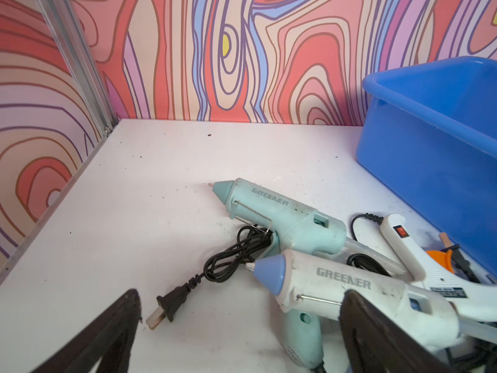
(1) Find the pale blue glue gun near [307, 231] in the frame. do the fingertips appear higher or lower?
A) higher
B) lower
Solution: B) lower
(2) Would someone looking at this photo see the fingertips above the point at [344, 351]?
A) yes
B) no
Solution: A) yes
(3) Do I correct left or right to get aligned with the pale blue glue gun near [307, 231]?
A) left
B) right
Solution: B) right
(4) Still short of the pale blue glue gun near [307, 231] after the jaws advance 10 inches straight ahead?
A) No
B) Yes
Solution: A) No
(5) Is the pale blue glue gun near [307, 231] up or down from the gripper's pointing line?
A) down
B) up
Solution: A) down
